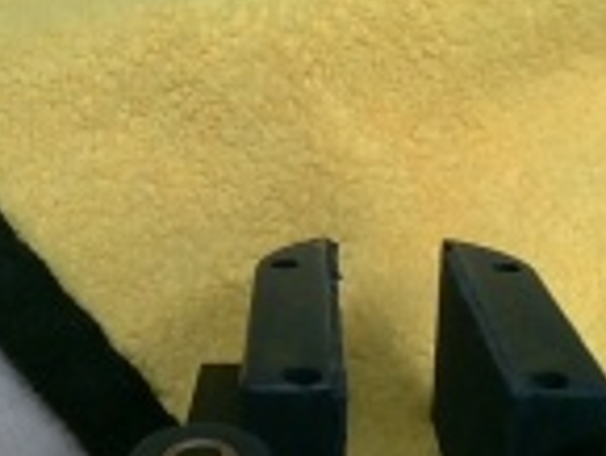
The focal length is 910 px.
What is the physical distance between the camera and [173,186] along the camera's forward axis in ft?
0.361

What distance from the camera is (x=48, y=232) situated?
0.344 feet

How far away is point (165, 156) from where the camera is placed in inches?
4.38

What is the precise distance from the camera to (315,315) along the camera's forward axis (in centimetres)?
8.6

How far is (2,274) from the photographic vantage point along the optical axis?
0.116 metres

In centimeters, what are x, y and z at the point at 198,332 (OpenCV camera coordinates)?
(-1.2, 1.2, 10.0)

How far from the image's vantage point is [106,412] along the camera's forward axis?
99 millimetres

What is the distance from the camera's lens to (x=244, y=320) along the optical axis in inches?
4.02

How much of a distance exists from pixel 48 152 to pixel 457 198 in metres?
0.053

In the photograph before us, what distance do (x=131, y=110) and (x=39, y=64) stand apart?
0.013 metres

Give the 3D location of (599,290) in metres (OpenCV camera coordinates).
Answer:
(0.038, 0.008, 0.117)

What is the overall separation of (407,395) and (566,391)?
0.031 m

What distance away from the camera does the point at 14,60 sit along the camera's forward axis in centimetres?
11.3

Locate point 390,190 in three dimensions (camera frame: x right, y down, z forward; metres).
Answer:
(0.011, -0.005, 0.120)

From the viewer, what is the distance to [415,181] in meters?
0.122

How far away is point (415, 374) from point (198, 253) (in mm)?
29

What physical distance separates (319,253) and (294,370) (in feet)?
0.076
